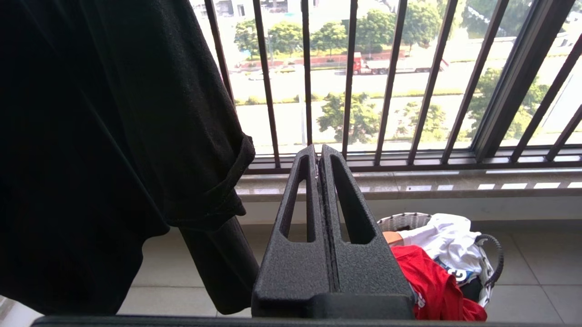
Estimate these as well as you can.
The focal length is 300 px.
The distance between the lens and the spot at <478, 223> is 121.3 cm.
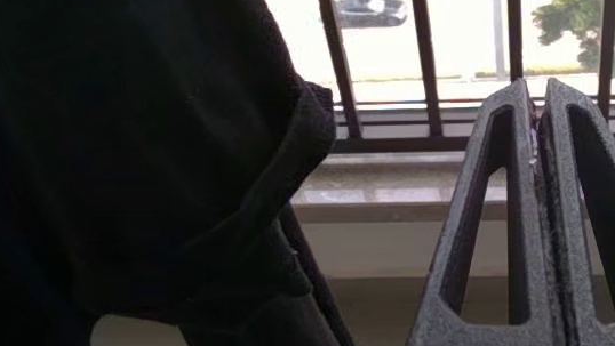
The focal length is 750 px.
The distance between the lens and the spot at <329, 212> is 116.8 cm.
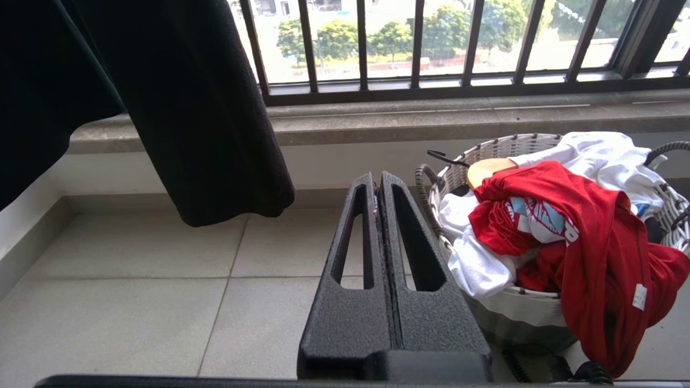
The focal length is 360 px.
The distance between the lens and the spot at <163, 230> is 103.7 cm.
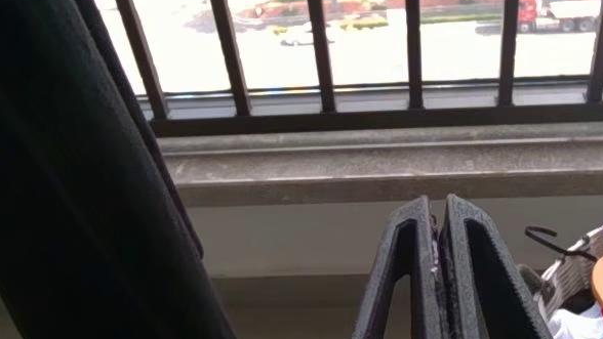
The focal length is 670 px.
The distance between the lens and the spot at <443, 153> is 95.5 cm.
